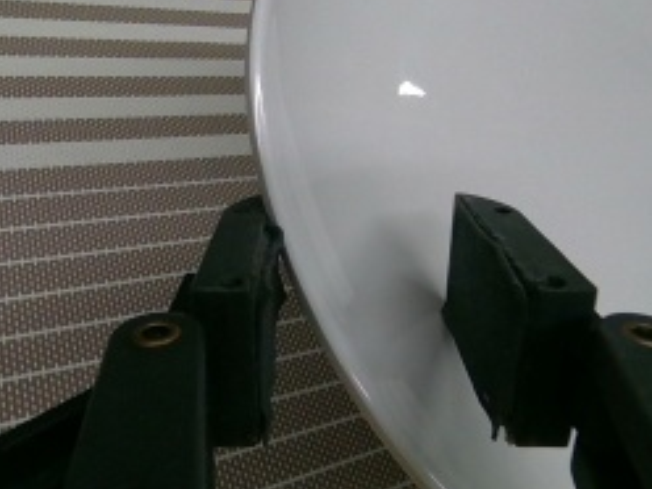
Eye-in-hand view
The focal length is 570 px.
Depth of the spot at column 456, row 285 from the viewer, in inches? 3.9
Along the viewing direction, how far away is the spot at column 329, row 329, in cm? 9.3
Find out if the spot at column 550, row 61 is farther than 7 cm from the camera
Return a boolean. True
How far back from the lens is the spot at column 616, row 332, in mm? 71
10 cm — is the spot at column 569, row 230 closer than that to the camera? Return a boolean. False
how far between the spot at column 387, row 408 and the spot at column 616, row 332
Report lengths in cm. 3.5
